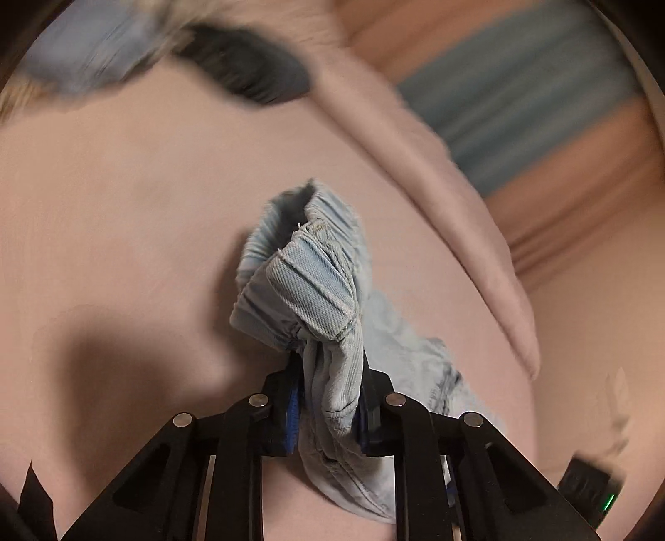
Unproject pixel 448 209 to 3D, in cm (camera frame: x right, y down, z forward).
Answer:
(24.5, -14.8, 47.9)

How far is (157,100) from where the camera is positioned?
0.581 ft

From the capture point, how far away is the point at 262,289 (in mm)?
100

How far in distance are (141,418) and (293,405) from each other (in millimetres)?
82

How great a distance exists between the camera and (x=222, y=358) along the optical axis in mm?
135

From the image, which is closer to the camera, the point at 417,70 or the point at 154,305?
the point at 154,305

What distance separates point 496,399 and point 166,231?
583mm

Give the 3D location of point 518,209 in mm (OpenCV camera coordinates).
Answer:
(1033, -395, 1095)

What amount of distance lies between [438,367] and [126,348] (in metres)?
0.28

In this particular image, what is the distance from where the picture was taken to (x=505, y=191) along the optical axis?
1.08 meters

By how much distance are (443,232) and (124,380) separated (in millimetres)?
545

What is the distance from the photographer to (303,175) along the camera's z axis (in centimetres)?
28.8

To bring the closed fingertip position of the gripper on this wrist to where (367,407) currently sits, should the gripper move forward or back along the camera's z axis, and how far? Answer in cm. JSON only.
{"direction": "back", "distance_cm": 5.0}

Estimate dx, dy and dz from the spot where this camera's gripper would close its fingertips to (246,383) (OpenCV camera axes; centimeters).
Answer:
(-4.8, 2.4, 0.6)

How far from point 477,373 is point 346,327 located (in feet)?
1.34

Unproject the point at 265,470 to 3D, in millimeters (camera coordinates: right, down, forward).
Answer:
(-37, 108, 117)

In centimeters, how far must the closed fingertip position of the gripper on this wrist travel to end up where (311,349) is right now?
3.3

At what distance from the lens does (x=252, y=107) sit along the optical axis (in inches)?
11.42

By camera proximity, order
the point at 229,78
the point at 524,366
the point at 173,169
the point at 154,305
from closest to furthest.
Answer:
1. the point at 154,305
2. the point at 173,169
3. the point at 229,78
4. the point at 524,366

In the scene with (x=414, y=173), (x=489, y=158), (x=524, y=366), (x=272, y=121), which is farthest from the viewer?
(x=489, y=158)

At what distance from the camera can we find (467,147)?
102.5cm

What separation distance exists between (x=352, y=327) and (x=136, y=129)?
239 millimetres

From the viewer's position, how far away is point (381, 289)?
0.28 metres

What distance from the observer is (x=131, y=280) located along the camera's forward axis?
0.377ft

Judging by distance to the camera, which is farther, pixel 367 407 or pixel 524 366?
pixel 524 366

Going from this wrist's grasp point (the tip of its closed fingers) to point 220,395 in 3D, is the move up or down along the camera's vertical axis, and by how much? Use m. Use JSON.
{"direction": "down", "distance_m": 0.027}
